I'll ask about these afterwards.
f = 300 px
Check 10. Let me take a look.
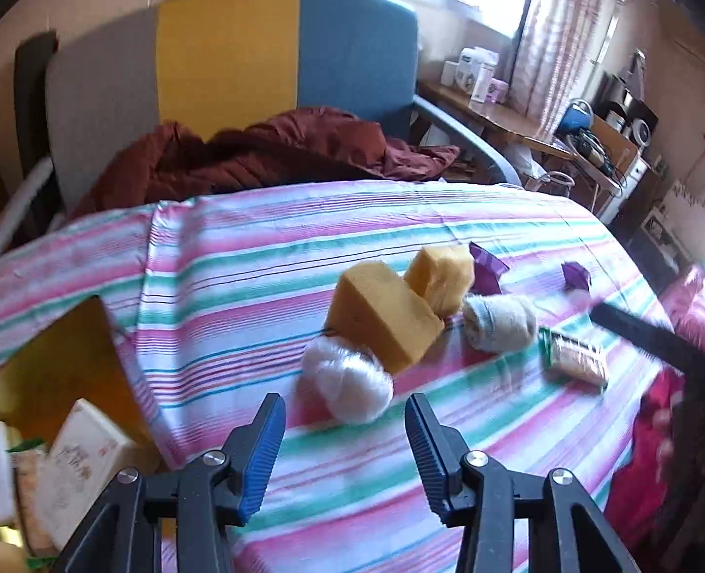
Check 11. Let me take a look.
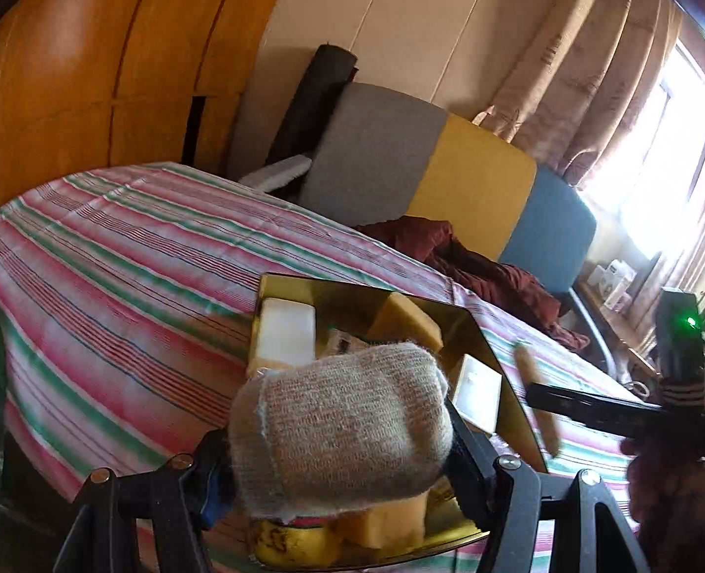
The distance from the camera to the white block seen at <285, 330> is 11.7 inches.
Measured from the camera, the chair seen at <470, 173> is 37.4 inches away.
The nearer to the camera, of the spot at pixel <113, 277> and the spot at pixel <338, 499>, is the spot at pixel <338, 499>.
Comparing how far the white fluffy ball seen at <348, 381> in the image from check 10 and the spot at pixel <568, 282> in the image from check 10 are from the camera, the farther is the spot at pixel <568, 282> in the image from check 10.
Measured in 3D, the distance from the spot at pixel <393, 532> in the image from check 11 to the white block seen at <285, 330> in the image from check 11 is 8.3 inches.
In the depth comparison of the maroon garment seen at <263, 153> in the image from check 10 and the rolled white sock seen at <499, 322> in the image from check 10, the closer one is the rolled white sock.
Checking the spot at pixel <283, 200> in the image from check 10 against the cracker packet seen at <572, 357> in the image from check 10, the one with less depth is the cracker packet seen at <572, 357> in the image from check 10.
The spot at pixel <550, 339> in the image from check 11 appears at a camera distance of 22.4 inches.
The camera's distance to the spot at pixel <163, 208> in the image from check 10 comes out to 12.5 inches.
